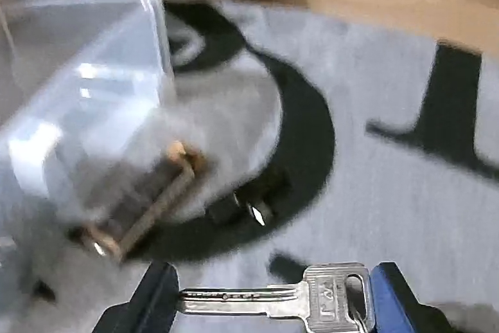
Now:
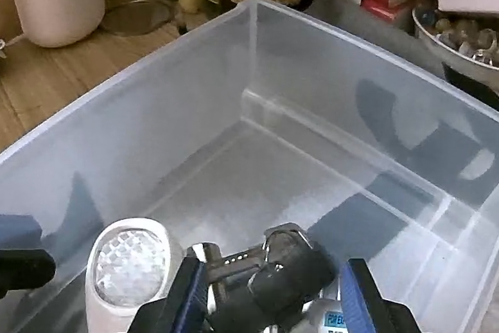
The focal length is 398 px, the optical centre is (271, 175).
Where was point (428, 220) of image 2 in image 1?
[135, 93]
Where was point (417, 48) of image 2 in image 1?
out of view
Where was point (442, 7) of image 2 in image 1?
out of view
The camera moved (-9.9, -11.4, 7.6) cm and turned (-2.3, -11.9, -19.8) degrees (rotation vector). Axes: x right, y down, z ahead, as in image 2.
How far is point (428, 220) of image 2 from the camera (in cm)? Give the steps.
In image 1: (135, 93)
Lens distortion: too large to triangulate
Estimated depth ≈ 20.2 cm
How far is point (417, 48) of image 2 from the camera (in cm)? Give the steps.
In image 1: out of view, so can't triangulate
Estimated depth ≈ 27.3 cm
